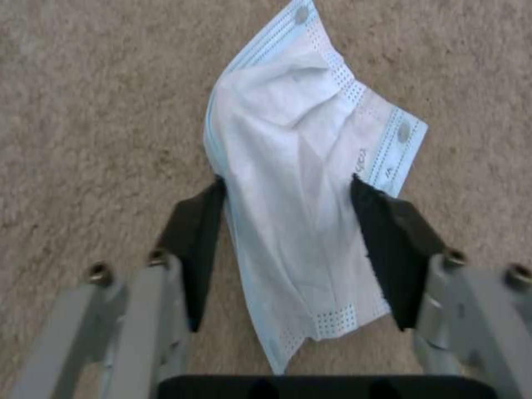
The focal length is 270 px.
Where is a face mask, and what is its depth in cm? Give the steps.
Position in the image: (294, 125)
Endpoints: (227, 202), (415, 152)
Size in pixels = √((415 - 227)² + (202 - 152)²) = 195 px
Physical size ≈ 9.6 cm
Distance from the camera = focal length · physical size / size in pixels = 270 · 9.6 / 195 = 13.3 cm
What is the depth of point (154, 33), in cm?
13.6
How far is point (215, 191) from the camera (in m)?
0.111
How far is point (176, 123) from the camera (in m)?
0.131
